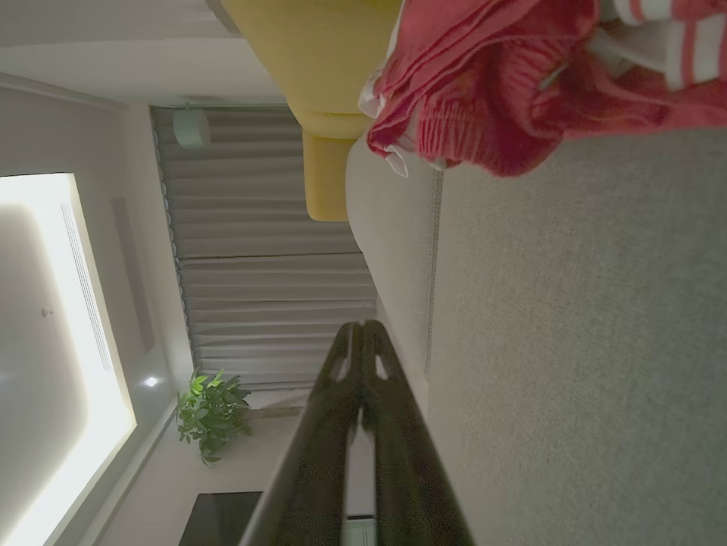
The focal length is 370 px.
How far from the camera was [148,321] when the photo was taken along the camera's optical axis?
12.201 feet

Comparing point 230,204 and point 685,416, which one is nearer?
point 685,416

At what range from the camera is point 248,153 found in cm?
358.0

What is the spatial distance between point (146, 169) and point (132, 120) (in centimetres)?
41.8

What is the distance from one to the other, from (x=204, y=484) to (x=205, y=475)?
0.104m

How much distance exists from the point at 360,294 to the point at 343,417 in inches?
155.83

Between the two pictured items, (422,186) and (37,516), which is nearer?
(422,186)

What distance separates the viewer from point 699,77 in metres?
0.106

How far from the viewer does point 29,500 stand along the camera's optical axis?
209.0 centimetres

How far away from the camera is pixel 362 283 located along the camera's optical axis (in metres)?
3.982

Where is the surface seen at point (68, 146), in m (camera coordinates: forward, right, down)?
(2.711, -2.157, -0.925)

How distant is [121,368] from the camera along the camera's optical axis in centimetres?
311.7

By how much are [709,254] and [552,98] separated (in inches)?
3.15

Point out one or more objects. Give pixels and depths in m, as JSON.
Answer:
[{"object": "grey cushion", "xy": [631, 341], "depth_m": 0.140}]

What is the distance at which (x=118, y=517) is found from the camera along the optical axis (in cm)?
265.1

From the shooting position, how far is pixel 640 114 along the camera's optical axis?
0.413 feet

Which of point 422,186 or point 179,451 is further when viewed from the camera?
point 179,451

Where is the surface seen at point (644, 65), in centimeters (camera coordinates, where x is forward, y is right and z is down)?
(12.0, 8.9, -6.5)
